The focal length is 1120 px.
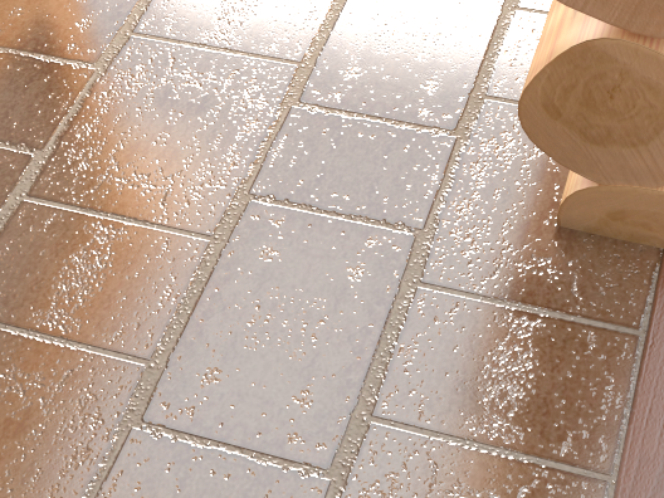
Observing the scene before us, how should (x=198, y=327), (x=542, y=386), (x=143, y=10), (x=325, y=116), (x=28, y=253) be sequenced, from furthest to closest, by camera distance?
(x=143, y=10) → (x=325, y=116) → (x=28, y=253) → (x=198, y=327) → (x=542, y=386)

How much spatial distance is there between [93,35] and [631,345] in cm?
140

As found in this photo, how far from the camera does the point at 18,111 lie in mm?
2420

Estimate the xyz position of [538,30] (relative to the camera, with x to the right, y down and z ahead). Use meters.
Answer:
(0.46, -0.48, 2.49)

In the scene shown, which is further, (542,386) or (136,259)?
(136,259)

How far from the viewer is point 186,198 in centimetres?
223

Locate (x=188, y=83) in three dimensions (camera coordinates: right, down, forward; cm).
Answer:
(-31, -36, 244)

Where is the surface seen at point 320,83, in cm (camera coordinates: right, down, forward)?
(-3, -35, 242)

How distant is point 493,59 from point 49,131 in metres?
0.96

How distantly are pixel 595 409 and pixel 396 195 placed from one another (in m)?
0.59

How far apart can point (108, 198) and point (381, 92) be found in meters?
0.62

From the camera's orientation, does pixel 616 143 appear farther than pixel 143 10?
No

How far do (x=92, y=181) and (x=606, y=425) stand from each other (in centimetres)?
112

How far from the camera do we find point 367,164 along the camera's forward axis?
2.26 meters

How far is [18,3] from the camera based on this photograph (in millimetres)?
2659

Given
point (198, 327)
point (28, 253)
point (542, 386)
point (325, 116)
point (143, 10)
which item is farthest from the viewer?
point (143, 10)

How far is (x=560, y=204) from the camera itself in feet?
6.94

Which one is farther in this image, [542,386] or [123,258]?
[123,258]

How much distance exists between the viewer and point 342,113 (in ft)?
7.73

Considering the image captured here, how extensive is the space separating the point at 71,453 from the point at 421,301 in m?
0.67

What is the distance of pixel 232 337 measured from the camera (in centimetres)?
200

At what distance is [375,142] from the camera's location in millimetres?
2297

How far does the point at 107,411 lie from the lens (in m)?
1.92
